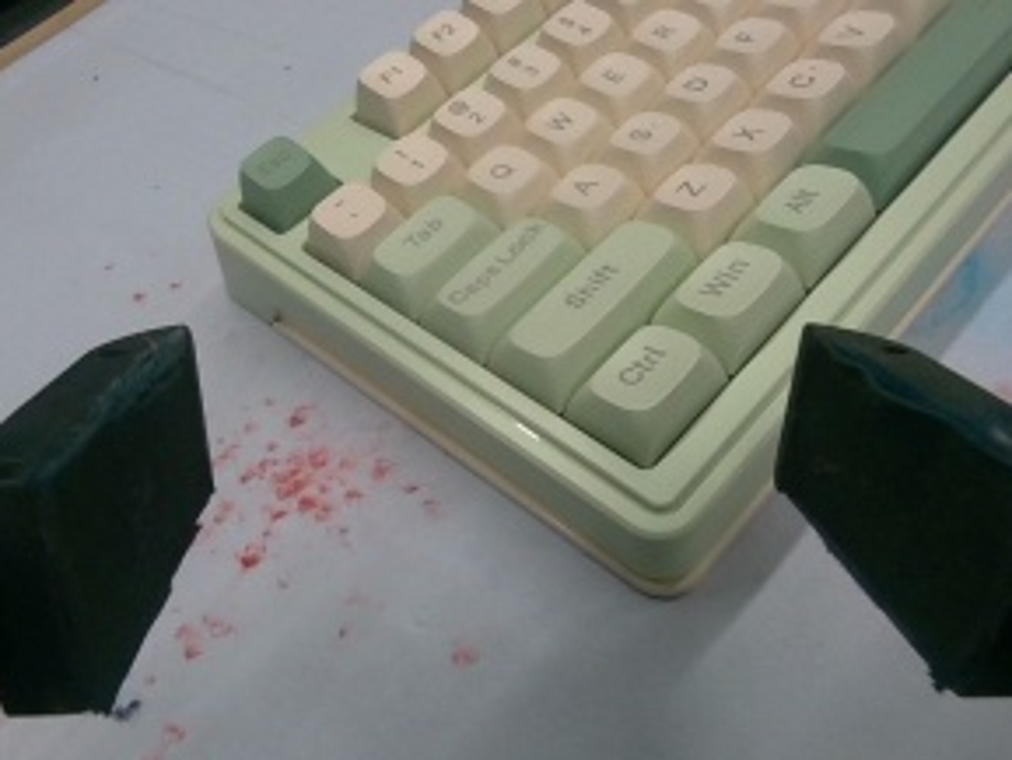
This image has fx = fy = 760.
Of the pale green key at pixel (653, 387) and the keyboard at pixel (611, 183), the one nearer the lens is the pale green key.
